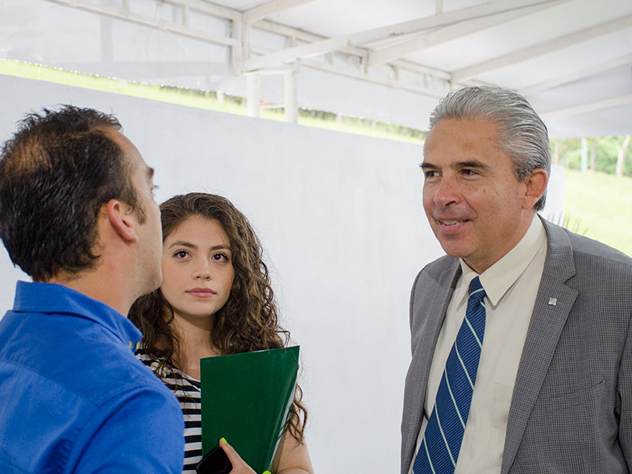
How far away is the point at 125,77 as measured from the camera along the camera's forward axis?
11.8ft

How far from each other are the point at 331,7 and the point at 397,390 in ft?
7.92

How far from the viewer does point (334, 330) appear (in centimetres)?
395

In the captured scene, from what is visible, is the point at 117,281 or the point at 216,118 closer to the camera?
the point at 117,281

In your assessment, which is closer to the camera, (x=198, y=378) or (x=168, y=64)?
(x=198, y=378)

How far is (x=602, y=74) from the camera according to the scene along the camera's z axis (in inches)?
257

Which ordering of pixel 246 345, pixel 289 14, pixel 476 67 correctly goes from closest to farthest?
1. pixel 246 345
2. pixel 289 14
3. pixel 476 67

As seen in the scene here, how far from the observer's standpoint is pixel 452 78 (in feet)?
20.3

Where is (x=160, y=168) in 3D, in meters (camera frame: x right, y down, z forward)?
(-0.66, -0.29, 3.01)

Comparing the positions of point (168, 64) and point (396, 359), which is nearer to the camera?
point (168, 64)

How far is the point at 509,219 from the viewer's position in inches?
62.6

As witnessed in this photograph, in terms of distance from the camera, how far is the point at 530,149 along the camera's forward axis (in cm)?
160

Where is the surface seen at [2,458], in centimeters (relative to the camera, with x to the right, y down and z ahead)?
(-36, 26, 82)

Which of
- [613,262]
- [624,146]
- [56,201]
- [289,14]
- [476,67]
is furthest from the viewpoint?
[624,146]

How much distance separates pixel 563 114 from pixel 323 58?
9.89 ft

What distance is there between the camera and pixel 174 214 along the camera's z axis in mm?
1699

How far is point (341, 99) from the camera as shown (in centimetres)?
497

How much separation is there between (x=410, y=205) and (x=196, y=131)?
1.91 metres

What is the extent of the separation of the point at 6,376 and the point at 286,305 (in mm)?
2734

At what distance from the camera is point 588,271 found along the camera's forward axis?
1506 millimetres

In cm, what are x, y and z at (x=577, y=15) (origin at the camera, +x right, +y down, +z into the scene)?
(194, -164, 510)

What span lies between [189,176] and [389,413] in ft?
6.93

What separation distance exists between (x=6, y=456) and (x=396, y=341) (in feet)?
12.4
